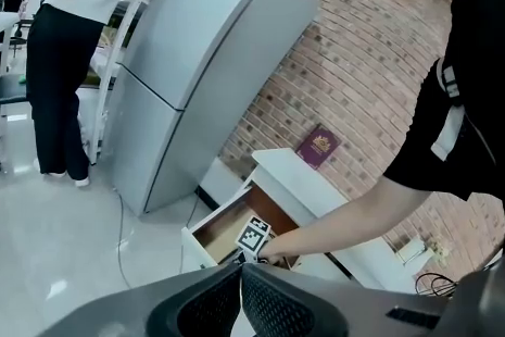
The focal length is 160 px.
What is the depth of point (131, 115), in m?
0.648
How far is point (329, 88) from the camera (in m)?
0.776
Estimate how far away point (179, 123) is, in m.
0.609
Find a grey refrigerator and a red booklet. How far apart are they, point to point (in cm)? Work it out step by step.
Grey refrigerator: at (202, 71), depth ~ 48.9 cm
Red booklet: at (317, 145), depth ~ 84.7 cm
Gap in the image plane ~ 58.9 cm
Depth gap = 84.7 - 48.9 = 35.8 cm
Total distance = sqrt(gap in the image plane**2 + depth gap**2) = sqrt(58.9**2 + 35.8**2) = 68.9 cm
